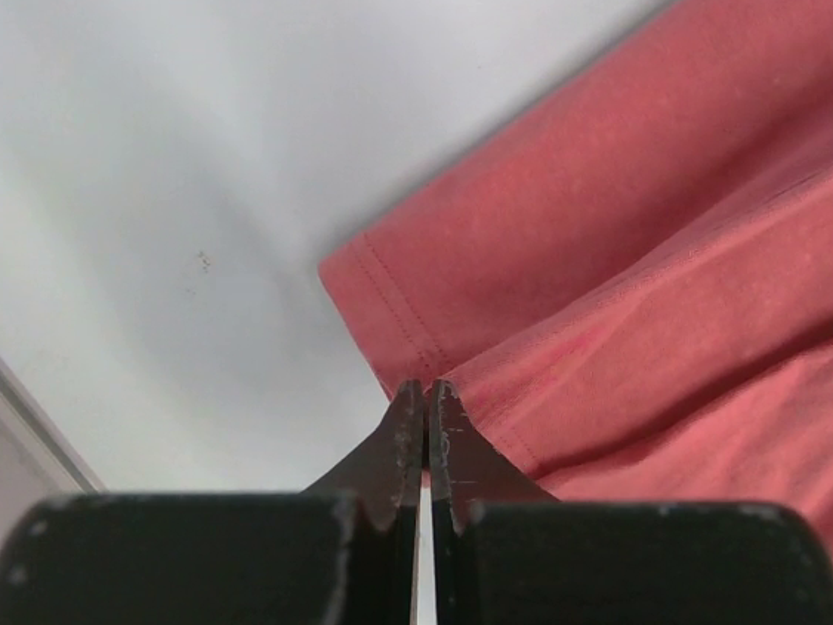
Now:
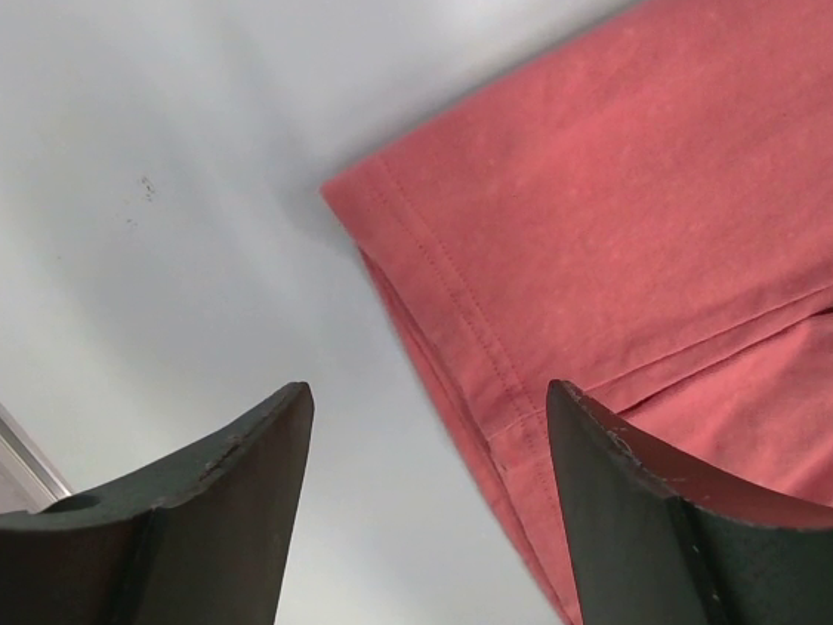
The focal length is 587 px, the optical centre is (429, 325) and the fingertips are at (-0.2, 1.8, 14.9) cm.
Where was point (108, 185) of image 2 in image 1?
[170, 260]
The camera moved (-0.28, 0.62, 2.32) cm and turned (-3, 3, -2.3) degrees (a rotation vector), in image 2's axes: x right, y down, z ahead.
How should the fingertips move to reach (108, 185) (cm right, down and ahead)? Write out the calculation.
In image 1: (170, 260)
Lens distortion: small
Without the rotation = (170, 260) rotated by (3, -3, 2.3) degrees = (134, 215)
Parallax in y = 215 − 185 = 30 px
Pixels from centre = 215 − 325 = -110 px
Depth = (focal length × move down − pixels from centre × move ahead) / parallax = (587 × 0.62 − (-110) × 2.32) / 30 = (363.94 − (-255.2)) / 30 = 619.14 / 30 = 20.6 cm
Right of the camera = (x − centre x) × depth / focal length = (108 − 429) × 20.6 / 587 = -11.3 cm
Down from the camera = (y − centre y) × depth / focal length = (185 − 325) × 20.6 / 587 = -4.9 cm
From the fingertips = (right, down, depth) − fingertips = (-11.3, -4.9, 20.6) − (-0.2, 1.8, 14.9) = (-11.1, -6.7, 5.7) cm
Between the fingers? no
